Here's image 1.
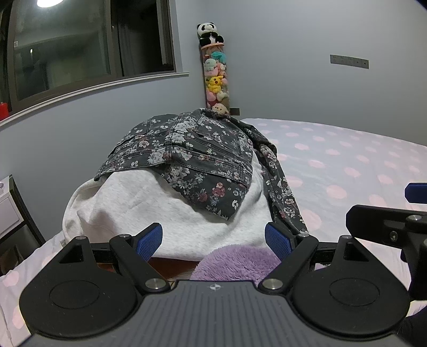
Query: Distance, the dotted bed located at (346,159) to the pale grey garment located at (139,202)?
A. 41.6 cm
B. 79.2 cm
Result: B.
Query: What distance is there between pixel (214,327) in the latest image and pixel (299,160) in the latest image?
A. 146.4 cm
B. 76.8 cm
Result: B.
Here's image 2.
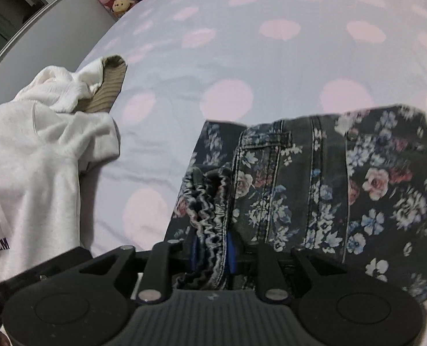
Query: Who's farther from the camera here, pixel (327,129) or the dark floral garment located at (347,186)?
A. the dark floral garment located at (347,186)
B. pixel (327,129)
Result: B.
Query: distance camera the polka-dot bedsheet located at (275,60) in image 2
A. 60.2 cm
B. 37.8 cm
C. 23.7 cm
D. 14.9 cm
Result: C.
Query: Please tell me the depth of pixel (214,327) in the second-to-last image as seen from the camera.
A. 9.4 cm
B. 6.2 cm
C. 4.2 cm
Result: C.
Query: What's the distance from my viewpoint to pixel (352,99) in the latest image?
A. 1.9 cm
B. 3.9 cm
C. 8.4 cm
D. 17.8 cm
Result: D.
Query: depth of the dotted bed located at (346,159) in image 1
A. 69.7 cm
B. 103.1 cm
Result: A.
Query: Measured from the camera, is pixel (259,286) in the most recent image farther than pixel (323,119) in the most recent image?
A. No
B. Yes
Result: A.
